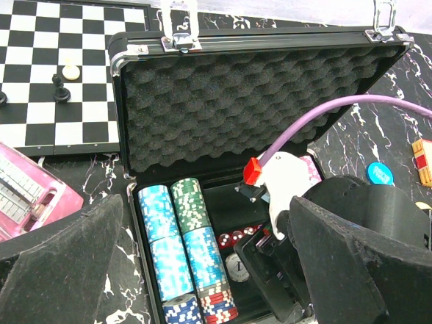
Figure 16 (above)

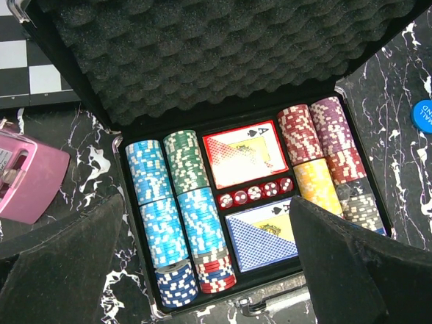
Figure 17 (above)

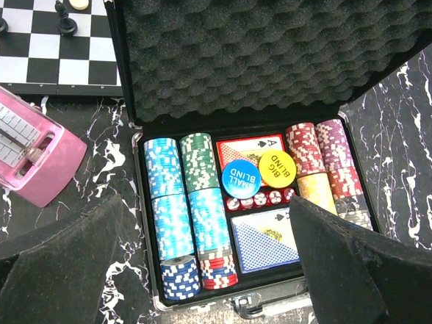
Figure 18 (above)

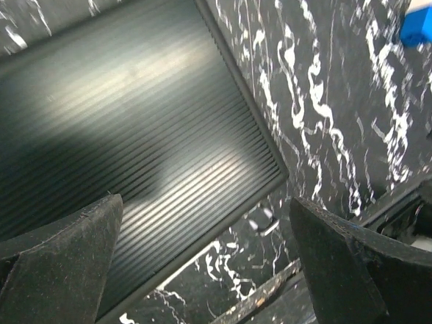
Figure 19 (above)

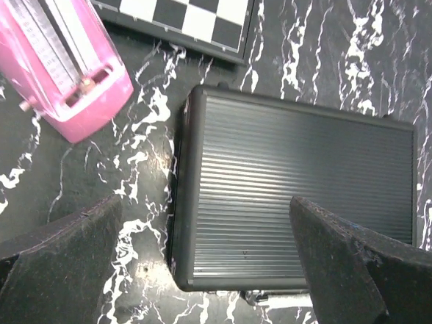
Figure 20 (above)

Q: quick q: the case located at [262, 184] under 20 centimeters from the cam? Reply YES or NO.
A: NO
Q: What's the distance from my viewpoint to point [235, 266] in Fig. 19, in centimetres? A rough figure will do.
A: 35 centimeters
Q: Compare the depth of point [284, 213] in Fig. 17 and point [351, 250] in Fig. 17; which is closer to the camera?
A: point [351, 250] in Fig. 17
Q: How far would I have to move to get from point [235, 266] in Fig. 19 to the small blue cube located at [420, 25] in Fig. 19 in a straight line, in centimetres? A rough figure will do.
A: 42 centimeters
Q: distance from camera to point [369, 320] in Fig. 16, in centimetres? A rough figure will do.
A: 8 centimeters
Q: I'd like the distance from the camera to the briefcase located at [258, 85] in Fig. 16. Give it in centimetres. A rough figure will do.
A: 30 centimeters
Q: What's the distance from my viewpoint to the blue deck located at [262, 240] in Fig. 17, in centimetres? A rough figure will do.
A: 33 centimeters
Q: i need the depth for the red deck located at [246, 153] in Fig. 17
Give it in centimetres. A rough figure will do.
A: 35 centimeters
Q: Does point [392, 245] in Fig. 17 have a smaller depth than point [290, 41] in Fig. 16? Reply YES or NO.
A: YES
